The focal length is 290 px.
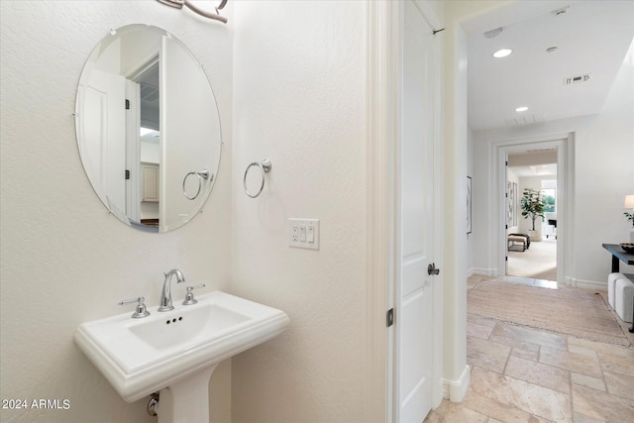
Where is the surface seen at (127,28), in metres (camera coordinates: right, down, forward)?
(-0.79, -0.76, 1.21)

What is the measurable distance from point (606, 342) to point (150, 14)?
4.23m

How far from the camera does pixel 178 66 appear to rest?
1386 mm

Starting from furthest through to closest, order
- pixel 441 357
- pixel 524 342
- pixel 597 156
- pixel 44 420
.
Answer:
pixel 597 156 → pixel 524 342 → pixel 441 357 → pixel 44 420

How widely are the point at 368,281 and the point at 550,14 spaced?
2.59 m

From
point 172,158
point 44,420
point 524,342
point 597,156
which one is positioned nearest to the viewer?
point 44,420

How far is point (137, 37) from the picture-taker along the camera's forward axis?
1.24 m

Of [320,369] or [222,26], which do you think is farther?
[222,26]

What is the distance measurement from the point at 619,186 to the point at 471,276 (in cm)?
244

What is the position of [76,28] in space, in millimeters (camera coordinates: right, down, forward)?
(-889, -678, 1074)

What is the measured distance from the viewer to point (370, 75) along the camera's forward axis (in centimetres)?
104

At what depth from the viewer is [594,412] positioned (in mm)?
1783

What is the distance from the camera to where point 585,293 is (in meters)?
4.16

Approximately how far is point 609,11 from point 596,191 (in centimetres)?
322

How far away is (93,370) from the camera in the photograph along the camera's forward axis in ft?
3.61

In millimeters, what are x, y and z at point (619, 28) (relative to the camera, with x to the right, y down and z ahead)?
(2403, -1455, 2305)

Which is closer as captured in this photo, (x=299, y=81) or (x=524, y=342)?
(x=299, y=81)

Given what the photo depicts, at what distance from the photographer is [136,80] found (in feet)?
4.12

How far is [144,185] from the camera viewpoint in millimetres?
1281

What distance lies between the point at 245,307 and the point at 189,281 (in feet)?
1.06

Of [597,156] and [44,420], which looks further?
[597,156]

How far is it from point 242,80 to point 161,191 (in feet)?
2.33

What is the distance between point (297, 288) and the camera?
4.19 ft
